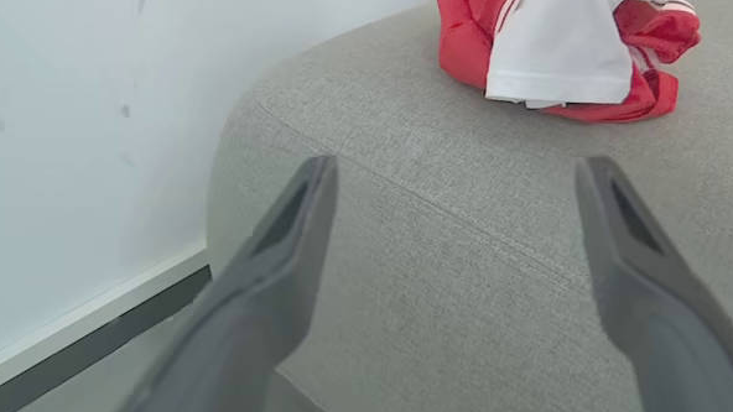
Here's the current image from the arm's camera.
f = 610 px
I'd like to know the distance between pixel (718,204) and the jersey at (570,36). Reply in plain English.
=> Straight line: 0.134 meters.
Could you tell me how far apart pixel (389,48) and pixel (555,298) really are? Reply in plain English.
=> That's roughly 0.245 meters.
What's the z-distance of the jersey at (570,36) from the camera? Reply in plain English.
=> Roughly 0.345 meters from the viewpoint.
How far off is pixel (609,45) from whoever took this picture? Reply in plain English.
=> Looks like 0.346 meters.
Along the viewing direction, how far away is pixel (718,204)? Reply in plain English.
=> Around 0.327 meters.
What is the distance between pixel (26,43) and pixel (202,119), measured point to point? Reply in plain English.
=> Roughly 0.176 meters.
